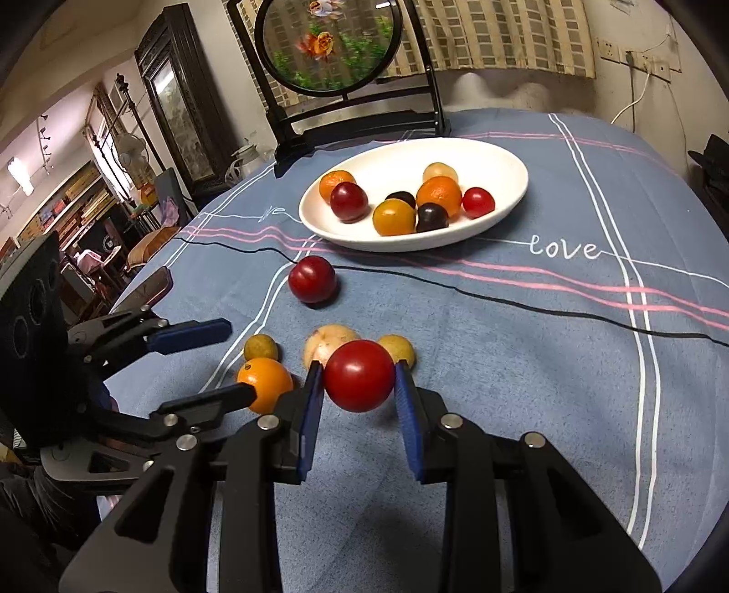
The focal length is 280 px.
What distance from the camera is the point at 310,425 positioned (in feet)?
0.281

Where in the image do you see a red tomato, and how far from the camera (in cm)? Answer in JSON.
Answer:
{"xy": [359, 374], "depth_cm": 10.8}

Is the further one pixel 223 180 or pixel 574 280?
pixel 223 180

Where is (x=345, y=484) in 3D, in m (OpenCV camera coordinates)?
(-0.009, 0.101, 0.128)

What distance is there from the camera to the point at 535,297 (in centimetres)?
16.7

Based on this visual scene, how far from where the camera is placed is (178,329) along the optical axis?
0.490 ft

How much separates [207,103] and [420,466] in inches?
69.65

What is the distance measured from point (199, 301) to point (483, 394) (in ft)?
1.009

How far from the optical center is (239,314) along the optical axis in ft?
0.835

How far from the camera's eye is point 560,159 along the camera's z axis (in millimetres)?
268

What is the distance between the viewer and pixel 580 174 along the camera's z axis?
23.7cm

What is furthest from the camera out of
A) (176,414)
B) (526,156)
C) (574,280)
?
(526,156)

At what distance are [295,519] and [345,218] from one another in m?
0.266

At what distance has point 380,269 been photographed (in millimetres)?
231

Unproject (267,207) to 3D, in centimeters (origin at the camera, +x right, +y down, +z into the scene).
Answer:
(-15.0, -14.4, 41.5)

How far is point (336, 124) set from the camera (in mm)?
485

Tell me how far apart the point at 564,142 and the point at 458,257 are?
314 mm

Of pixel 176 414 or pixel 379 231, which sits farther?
pixel 379 231
